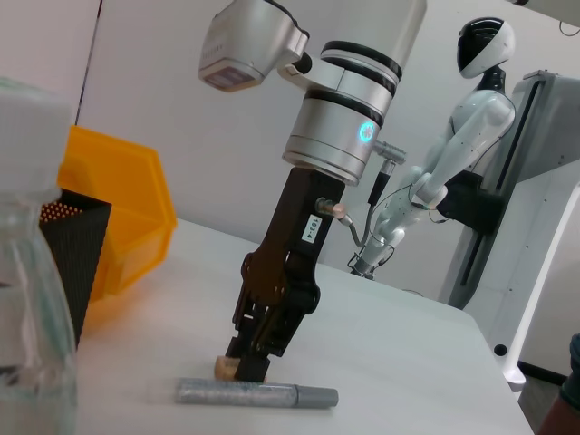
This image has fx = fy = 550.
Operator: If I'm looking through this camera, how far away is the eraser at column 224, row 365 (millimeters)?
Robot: ~376mm
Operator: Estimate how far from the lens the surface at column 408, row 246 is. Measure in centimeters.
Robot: ~241.5cm
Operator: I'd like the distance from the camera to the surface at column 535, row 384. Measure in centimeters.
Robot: ~261.4cm
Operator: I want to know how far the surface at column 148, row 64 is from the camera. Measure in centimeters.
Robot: ~77.3cm
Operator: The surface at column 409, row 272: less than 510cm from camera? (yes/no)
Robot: yes
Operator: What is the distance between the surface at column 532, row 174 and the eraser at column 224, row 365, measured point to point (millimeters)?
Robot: ~1734mm
